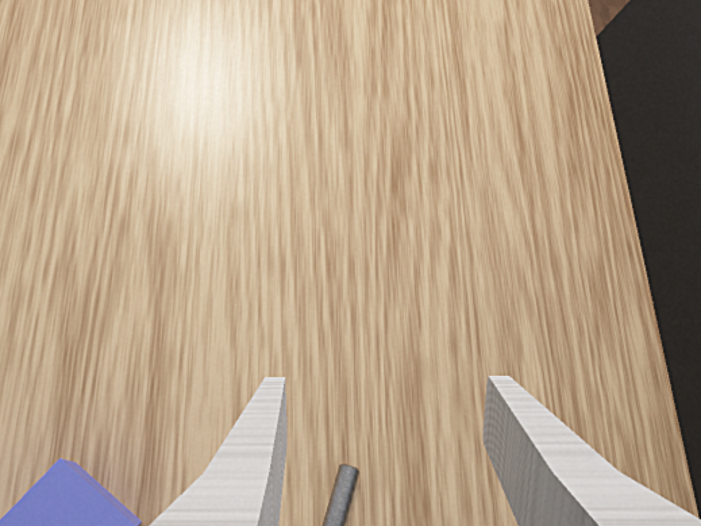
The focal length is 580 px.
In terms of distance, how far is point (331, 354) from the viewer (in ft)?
1.18

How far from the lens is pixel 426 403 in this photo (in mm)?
367

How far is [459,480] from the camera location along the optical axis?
0.35 meters

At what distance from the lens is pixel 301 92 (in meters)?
0.43

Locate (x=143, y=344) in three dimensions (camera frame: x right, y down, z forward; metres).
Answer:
(-0.121, 0.047, 0.331)

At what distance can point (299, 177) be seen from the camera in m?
0.40

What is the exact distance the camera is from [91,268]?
13.30 inches

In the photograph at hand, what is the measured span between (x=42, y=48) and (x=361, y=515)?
0.36m

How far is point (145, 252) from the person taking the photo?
35.1 centimetres

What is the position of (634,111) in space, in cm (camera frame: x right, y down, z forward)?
(31.0, -16.5, 65.5)

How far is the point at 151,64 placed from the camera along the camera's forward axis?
15.74 inches

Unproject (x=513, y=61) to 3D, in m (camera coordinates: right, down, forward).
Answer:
(0.136, -0.169, 0.498)

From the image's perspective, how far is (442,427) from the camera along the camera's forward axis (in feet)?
1.19
